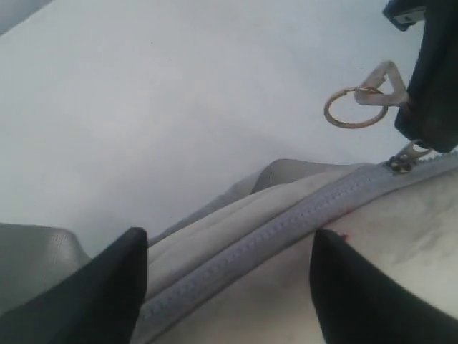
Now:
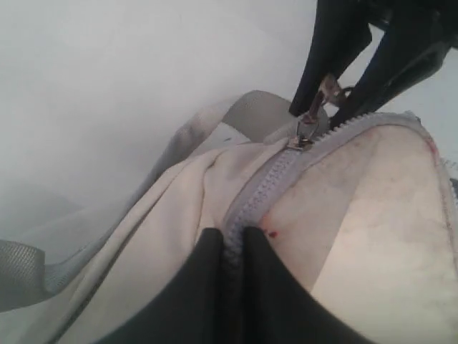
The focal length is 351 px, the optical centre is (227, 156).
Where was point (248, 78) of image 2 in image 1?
[261, 150]
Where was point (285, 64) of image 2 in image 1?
[292, 134]
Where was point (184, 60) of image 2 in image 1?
[205, 140]
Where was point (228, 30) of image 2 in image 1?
[241, 111]
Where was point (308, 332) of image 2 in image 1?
on the gripper
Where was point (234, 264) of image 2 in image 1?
on the gripper
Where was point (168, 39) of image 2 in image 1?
[191, 124]
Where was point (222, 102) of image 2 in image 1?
[240, 173]
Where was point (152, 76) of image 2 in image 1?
[179, 156]
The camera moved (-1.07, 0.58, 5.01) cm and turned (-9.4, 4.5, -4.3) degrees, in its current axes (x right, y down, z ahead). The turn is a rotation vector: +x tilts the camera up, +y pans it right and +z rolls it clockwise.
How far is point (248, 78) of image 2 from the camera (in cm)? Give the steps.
Same point in image 1: (261, 150)
Lens distortion: small
With the camera's turn undone = (261, 150) rotated by (9.4, -4.5, 4.3) degrees = (236, 93)
Disparity in y = 93 - 78 = 15 px
Pixels from centre = 93 - 156 = -63 px
Depth = (focal length × move down - pixels from centre × move ahead) / disparity = (351 × 0.58 - (-63) × 5.01) / 15 = (203.58 - (-315.63)) / 15 = 519.21 / 15 = 34.6 cm
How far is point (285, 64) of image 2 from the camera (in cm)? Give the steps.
Same point in image 1: (292, 134)
Lens distortion: small
With the camera's turn undone = (292, 134) rotated by (9.4, -4.5, 4.3) degrees = (269, 80)
Disparity in x = 269 - 285 = -16 px
Pixels from centre = 269 - 227 = 42 px
Depth = (focal length × move right - pixels from centre × move ahead) / disparity = (351 × (-1.07) - 42 × 5.01) / (-16) = (-375.57 - 210.42) / (-16) = -585.99 / (-16) = 36.6 cm
